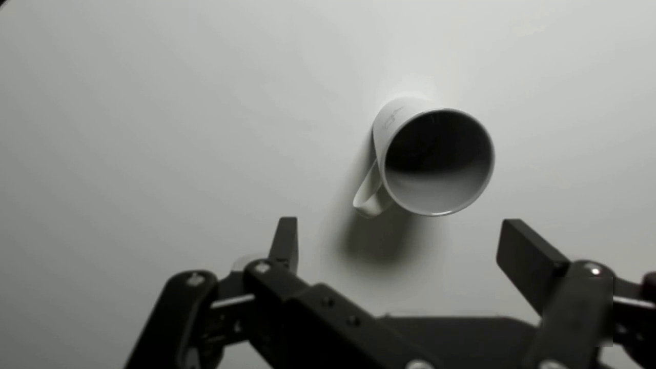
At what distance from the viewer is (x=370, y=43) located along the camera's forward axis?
36.7 centimetres

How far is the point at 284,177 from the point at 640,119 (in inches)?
15.20

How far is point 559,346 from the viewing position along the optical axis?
2.95 inches

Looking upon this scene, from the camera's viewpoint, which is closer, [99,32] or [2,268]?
[99,32]

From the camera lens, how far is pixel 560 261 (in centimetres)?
12.5

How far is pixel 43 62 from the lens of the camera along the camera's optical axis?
1.203ft

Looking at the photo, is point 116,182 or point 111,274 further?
point 111,274

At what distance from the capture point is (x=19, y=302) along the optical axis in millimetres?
467

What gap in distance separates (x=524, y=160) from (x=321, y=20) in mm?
262

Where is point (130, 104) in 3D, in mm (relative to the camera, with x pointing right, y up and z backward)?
(-203, 83, -383)

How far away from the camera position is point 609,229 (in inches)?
17.57

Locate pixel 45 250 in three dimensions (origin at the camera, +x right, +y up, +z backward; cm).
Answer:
(-33.4, -7.5, -44.1)

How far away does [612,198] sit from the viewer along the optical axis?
43.2cm

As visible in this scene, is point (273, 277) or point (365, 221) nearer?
point (273, 277)

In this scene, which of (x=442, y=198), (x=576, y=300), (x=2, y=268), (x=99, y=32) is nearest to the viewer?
(x=576, y=300)

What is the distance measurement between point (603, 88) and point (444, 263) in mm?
251

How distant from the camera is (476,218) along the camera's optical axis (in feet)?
1.43

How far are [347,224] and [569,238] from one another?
267mm

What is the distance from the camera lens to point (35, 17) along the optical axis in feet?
1.16

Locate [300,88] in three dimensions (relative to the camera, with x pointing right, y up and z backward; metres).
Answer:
(-0.030, 0.099, -0.381)

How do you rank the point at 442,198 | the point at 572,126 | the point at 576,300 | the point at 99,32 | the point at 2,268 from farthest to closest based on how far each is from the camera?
1. the point at 2,268
2. the point at 572,126
3. the point at 99,32
4. the point at 442,198
5. the point at 576,300

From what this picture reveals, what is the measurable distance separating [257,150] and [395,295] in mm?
249

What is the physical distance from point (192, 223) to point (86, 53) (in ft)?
0.66
